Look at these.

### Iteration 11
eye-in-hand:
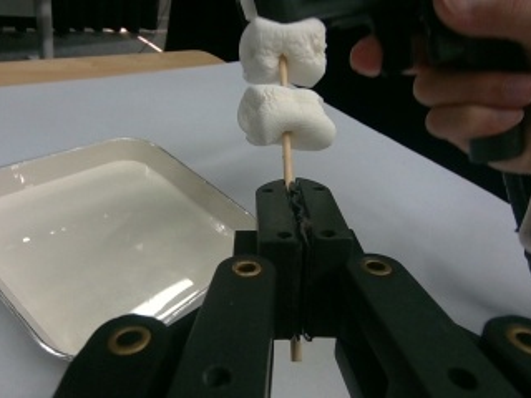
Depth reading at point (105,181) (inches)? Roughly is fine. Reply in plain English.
Point (105,181) has a depth from the camera of 11 inches.

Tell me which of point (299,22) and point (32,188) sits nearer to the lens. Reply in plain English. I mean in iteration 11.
Of point (299,22) and point (32,188), the camera is closer to point (299,22).

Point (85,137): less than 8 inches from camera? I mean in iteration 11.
No


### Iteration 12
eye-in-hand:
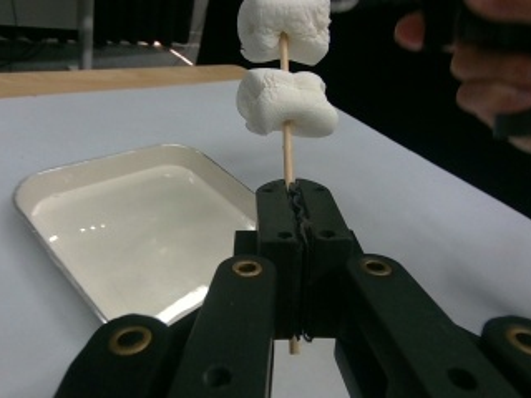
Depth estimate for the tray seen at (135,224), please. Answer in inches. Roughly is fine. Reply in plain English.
The range from the camera to the tray seen at (135,224) is 10 inches.

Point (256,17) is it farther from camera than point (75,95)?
No

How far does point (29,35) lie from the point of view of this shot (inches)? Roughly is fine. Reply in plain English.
Seen from the camera, point (29,35) lies at a depth of 69 inches.

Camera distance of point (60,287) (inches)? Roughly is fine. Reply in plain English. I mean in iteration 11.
The estimated depth of point (60,287) from the camera is 8 inches.

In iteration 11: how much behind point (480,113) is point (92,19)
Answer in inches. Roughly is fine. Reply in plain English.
The difference in camera distance, point (92,19) minus point (480,113), is 73 inches.

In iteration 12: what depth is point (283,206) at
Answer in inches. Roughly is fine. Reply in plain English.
Point (283,206) appears at a camera distance of 4 inches.

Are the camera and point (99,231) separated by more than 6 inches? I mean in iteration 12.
Yes

